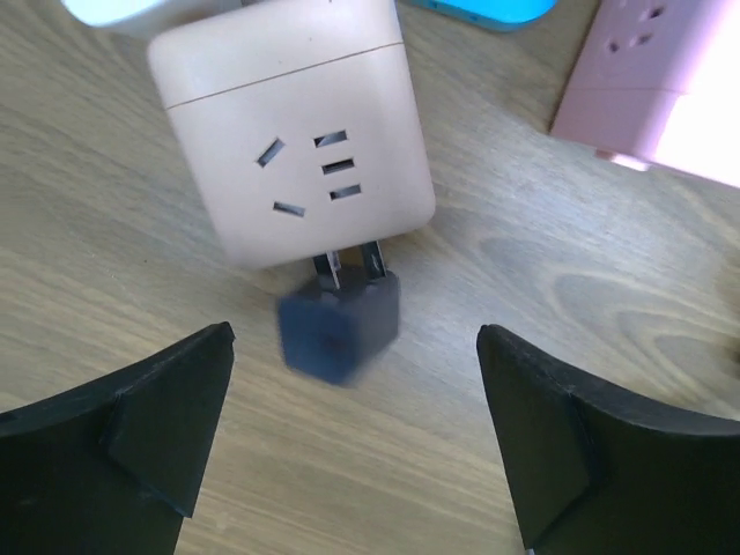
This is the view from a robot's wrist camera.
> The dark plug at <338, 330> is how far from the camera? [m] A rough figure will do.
Roughly 0.14 m from the viewpoint.
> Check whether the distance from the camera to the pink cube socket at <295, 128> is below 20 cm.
yes
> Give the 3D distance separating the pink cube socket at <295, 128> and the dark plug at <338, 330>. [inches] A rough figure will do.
Roughly 2 in.
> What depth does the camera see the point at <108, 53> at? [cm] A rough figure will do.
It's about 14 cm away.
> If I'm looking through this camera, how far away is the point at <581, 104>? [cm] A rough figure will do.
The camera is 14 cm from the point at <581, 104>.
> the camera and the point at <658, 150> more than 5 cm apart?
yes
